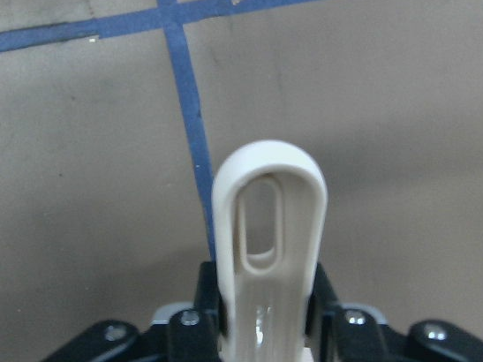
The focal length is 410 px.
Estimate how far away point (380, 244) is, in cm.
23.6
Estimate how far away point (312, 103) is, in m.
0.221
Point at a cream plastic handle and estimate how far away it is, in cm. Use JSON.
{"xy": [266, 287], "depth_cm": 15.3}
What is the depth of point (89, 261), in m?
0.225
